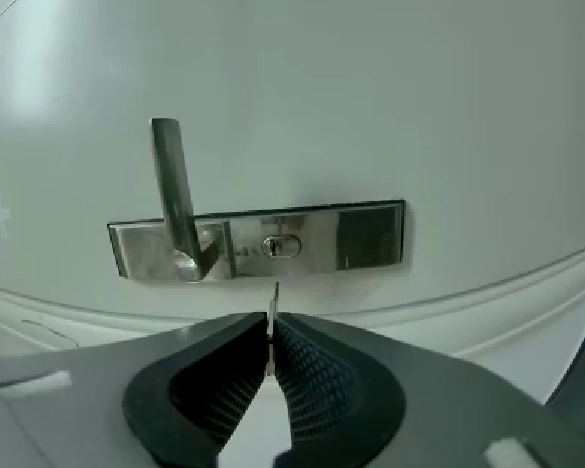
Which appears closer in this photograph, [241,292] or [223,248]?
[223,248]

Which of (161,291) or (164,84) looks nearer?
(164,84)

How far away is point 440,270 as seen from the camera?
25.4 cm

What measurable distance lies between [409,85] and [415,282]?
0.722ft

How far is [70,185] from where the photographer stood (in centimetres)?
19.9

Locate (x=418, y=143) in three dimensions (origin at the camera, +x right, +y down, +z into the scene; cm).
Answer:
(13.2, -9.0, 20.8)

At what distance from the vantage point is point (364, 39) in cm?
17.3

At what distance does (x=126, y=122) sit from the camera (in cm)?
18.4

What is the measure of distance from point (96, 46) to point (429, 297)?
510 mm

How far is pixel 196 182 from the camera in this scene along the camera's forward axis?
0.679 ft

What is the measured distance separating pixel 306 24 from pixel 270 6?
0.137 feet

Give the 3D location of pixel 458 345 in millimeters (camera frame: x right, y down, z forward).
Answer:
(255, 174, 293)

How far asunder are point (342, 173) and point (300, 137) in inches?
2.10

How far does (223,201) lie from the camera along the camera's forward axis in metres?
0.215

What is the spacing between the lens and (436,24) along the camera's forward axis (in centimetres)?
16.7

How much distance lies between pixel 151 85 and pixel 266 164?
149mm

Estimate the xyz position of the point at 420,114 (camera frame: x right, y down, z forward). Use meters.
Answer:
(0.134, -0.120, 0.198)

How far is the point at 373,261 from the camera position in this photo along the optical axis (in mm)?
238

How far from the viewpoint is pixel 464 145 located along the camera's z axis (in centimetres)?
21.0

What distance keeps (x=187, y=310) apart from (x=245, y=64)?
0.916 ft

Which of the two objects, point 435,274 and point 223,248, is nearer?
point 223,248
